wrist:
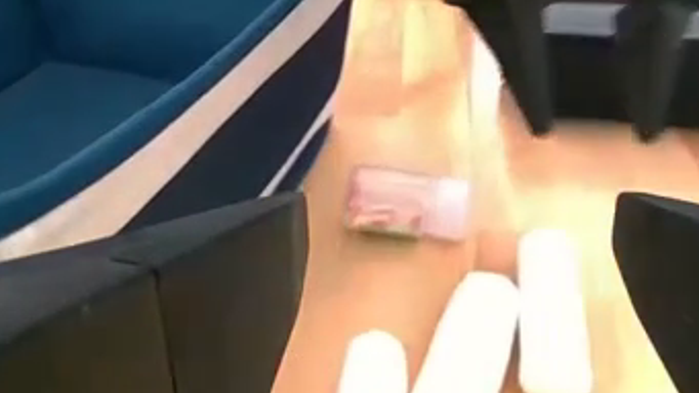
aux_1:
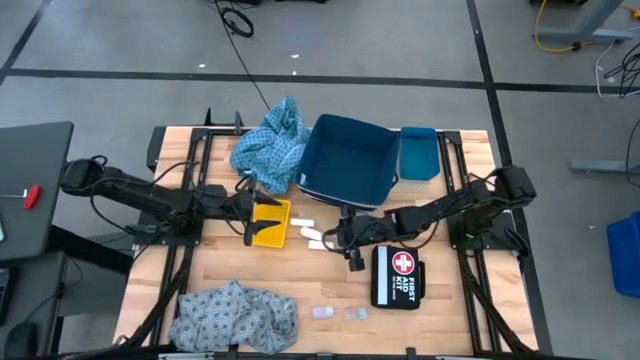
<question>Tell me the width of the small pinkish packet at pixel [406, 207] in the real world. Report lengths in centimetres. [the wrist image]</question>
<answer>3.3cm</answer>
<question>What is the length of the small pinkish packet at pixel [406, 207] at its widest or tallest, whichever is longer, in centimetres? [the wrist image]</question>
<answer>6.3cm</answer>
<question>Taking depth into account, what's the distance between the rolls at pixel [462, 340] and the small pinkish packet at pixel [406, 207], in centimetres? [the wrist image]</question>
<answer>8.5cm</answer>
